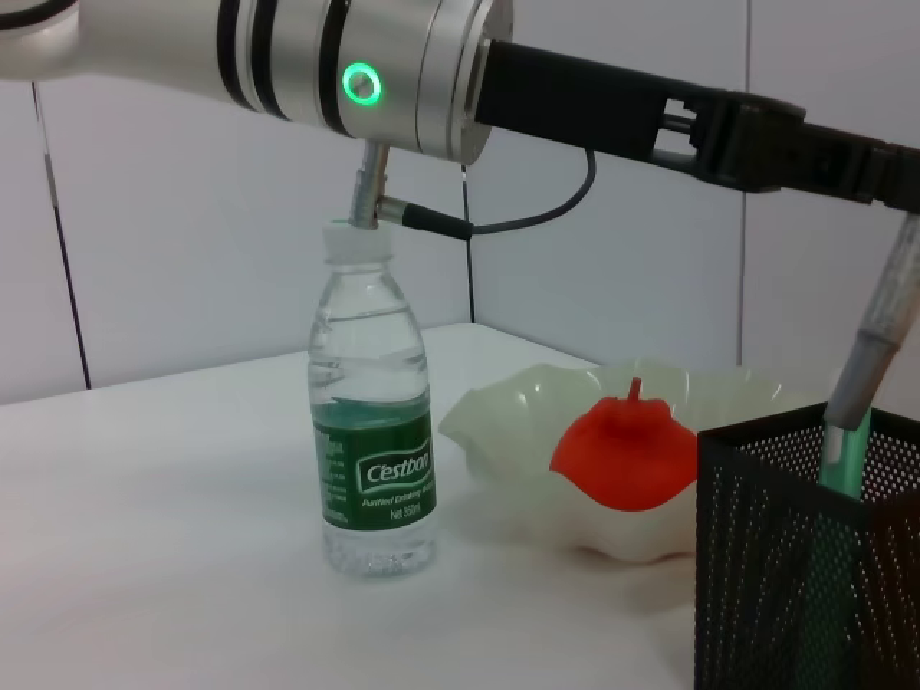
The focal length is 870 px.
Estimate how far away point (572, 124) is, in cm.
28.2
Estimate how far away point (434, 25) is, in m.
0.281
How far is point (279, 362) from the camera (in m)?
0.847
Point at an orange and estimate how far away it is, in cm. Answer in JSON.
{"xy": [624, 452], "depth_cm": 44.6}
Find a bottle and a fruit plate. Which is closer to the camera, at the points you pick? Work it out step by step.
Bottle: pixel (370, 431), depth ≈ 41.4 cm
Fruit plate: pixel (503, 431), depth ≈ 53.9 cm
Depths: 41.4 < 53.9
Answer: bottle
